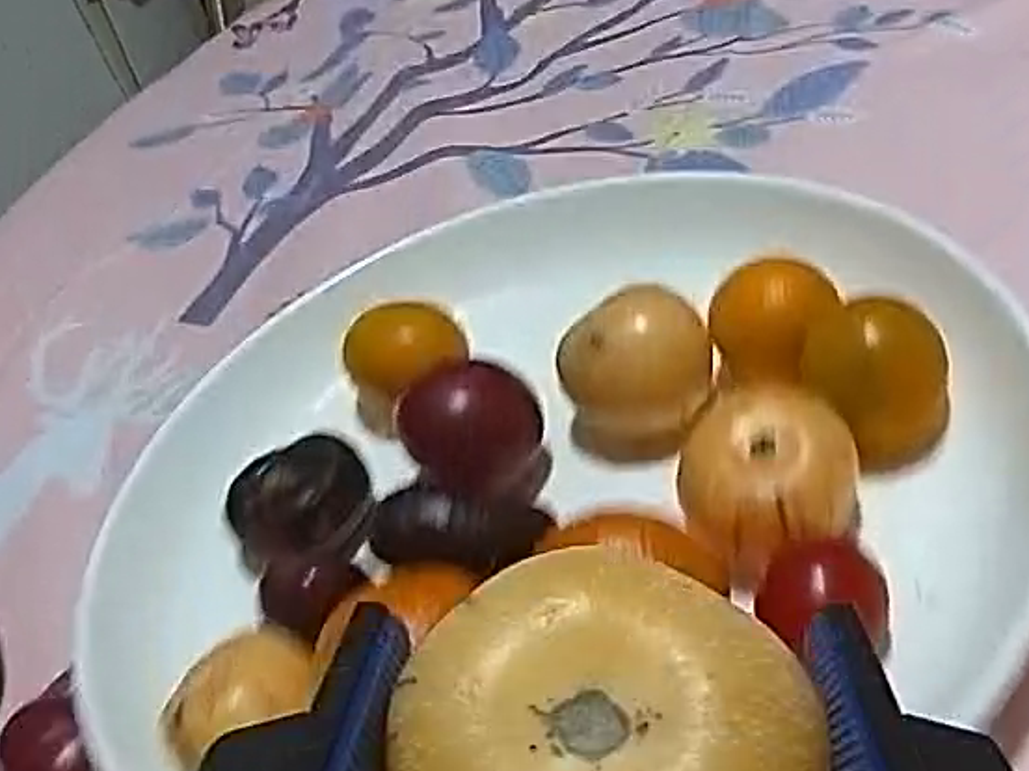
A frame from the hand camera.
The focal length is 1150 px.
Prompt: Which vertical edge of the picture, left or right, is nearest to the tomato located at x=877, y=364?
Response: right

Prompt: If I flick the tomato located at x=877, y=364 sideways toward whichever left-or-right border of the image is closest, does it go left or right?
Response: right

